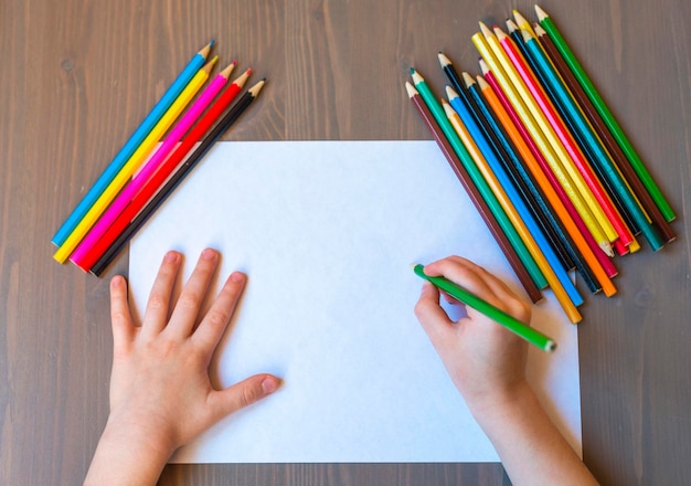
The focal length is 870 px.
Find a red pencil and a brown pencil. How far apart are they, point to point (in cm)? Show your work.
Red pencil: pixel (565, 136), depth ≈ 57.8 cm
Brown pencil: pixel (474, 196), depth ≈ 57.6 cm
Difference across the image ≈ 7.2 cm
Depth difference = 57.8 − 57.6 = 0.2 cm
Straight-line distance = √(difference across the image² + depth difference²) = √(7.2² + 0.2²) = 7.2 cm
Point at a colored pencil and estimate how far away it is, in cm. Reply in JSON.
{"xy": [541, 141], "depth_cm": 57.8}
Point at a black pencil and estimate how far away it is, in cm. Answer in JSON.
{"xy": [511, 166], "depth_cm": 58.0}
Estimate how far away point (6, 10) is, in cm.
60.0
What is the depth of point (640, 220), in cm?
57.6
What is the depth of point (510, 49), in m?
0.58
